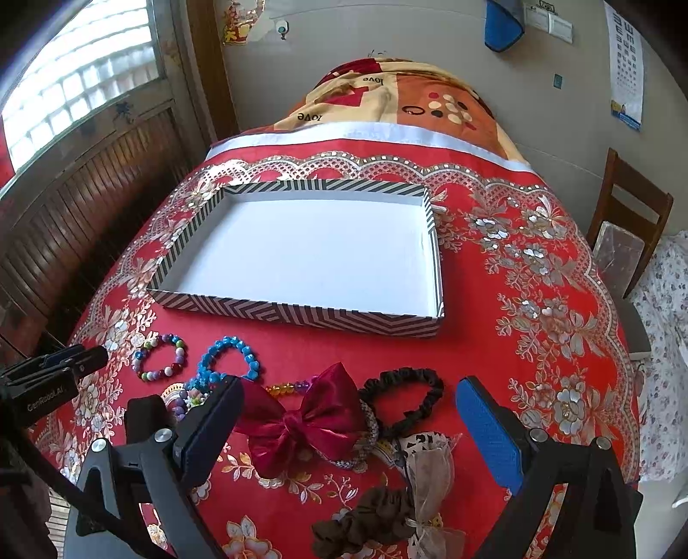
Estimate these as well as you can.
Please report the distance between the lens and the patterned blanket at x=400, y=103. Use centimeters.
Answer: ~46.8 cm.
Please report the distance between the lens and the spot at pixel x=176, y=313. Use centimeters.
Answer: ~28.0 cm.
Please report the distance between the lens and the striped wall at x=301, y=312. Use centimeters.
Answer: ~23.4 cm.
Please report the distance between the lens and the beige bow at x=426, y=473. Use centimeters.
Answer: ~14.1 cm.
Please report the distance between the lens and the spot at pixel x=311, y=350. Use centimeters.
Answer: ~24.4 cm.
